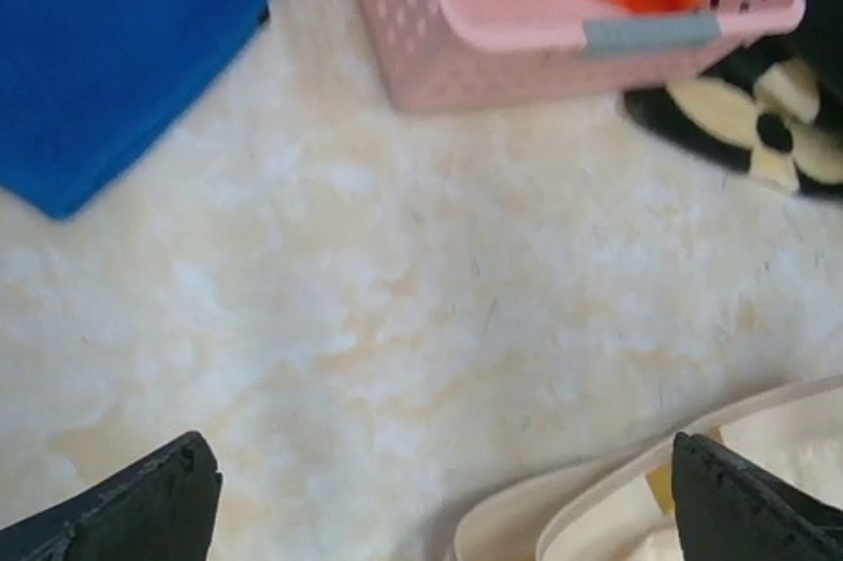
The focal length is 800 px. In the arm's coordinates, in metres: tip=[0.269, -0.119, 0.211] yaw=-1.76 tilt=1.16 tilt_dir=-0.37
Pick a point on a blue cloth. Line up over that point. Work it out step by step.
Blue cloth: at (41, 26)
Going straight down, the gripper lands at: (253, 509)
Gap right in the image ≈ -0.101 m
Gap up in the image ≈ 0.185 m
Image right, in the arm's axes = (cos(yaw), sin(yaw)) = (cos(-1.76), sin(-1.76)) = (-0.188, -0.982)
Image up, in the arm's axes = (-sin(yaw), cos(yaw)) = (0.982, -0.188)
Move = gap right · image right + gap up · image up = -0.101 · (-0.188, -0.982) + 0.185 · (0.982, -0.188) = (0.201, 0.064) m
Goal = tip + move = (0.269, -0.119) + (0.201, 0.064) = (0.470, -0.055) m
Length of the move = √(0.201² + 0.064²) = 0.211 m
Already lined up (within 0.02 m)? 0.211 ≥ 0.02, so no
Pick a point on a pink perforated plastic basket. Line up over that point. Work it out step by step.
Pink perforated plastic basket: at (491, 37)
Going straight down, the gripper lands at: (253, 509)
Gap right in the image ≈ 0.067 m
Gap up in the image ≈ 0.183 m
Image right, in the arm's axes = (cos(yaw), sin(yaw)) = (cos(-1.76), sin(-1.76)) = (-0.188, -0.982)
Image up, in the arm's axes = (-sin(yaw), cos(yaw)) = (0.982, -0.188)
Move = gap right · image right + gap up · image up = 0.067 · (-0.188, -0.982) + 0.183 · (0.982, -0.188) = (0.167, -0.100) m
Goal = tip + move = (0.269, -0.119) + (0.167, -0.100) = (0.436, -0.219) m
Length of the move = √(0.167² + (-0.100)²) = 0.195 m
Already lined up (within 0.02 m)? 0.195 ≥ 0.02, so no
